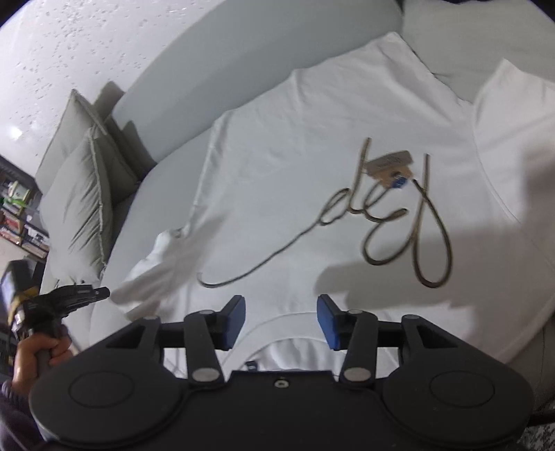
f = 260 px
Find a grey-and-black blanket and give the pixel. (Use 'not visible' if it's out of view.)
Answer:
not visible
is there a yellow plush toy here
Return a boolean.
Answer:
False
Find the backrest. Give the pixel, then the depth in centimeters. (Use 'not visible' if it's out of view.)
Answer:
(243,62), 48.1 centimetres
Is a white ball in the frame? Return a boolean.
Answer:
False
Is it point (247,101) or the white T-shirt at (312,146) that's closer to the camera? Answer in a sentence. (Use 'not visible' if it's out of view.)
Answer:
Out of point (247,101) and the white T-shirt at (312,146), closest to the camera is the white T-shirt at (312,146).
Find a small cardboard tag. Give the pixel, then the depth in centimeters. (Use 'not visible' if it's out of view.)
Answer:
(392,167), 22.9 centimetres
